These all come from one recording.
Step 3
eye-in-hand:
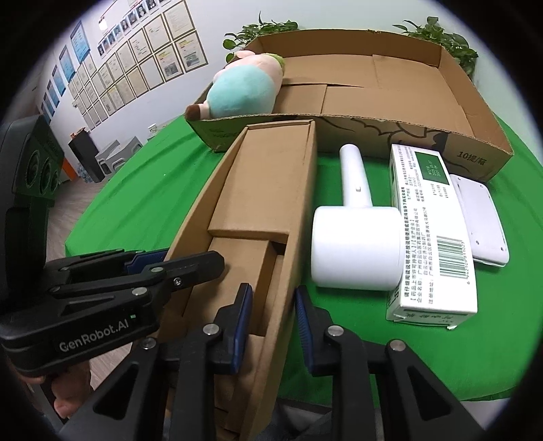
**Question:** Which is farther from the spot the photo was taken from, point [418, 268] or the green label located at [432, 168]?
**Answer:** The green label located at [432, 168], I'd say.

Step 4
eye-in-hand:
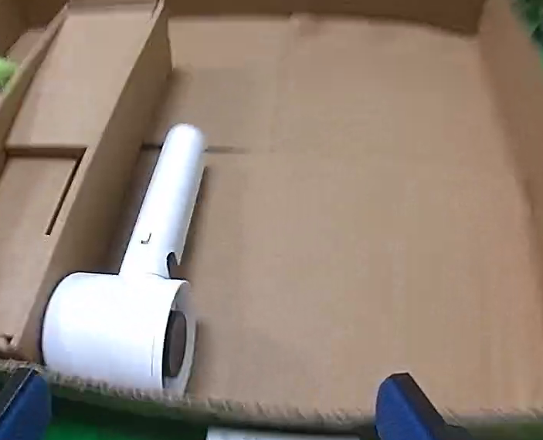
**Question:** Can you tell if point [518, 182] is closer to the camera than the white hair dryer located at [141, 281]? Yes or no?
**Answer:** no

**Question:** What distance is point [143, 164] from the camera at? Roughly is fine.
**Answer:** Maybe 12 in.

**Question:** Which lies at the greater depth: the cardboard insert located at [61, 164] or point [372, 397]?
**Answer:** The cardboard insert located at [61, 164] sits farther back.

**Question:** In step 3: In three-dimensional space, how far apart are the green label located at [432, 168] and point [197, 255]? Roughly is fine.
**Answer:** Roughly 9 in in a straight line.

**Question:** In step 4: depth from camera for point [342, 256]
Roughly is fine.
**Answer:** 10 in from the camera.

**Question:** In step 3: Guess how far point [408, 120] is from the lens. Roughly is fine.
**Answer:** Depth: 9 in.

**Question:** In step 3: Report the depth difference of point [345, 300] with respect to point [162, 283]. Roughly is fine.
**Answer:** About 2 in further away.

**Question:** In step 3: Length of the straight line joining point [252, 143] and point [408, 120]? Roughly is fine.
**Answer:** Looks like 9 in.

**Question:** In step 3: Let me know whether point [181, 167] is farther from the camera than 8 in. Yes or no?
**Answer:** yes

